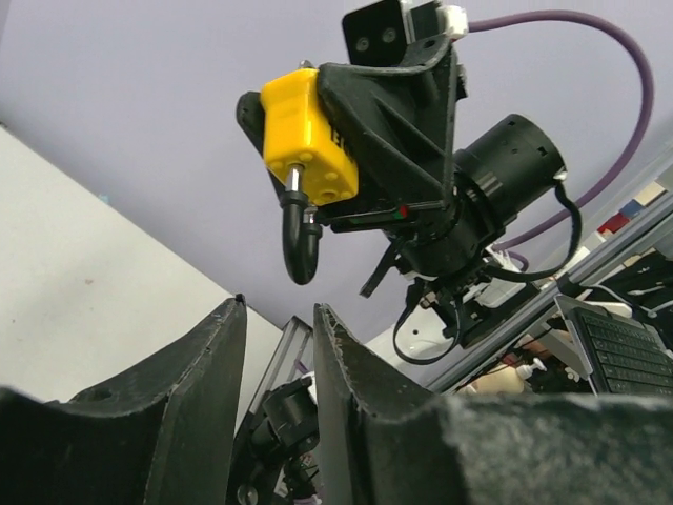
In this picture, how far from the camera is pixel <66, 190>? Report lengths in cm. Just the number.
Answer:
77.6
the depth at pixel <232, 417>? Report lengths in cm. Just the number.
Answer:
12.6
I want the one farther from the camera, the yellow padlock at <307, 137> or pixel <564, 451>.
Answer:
yellow padlock at <307, 137>
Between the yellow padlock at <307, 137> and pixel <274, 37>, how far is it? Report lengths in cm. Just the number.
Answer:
62.1
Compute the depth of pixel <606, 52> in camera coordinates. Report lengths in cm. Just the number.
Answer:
68.5
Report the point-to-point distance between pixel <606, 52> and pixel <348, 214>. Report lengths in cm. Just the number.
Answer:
64.9
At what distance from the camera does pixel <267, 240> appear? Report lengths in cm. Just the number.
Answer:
85.2
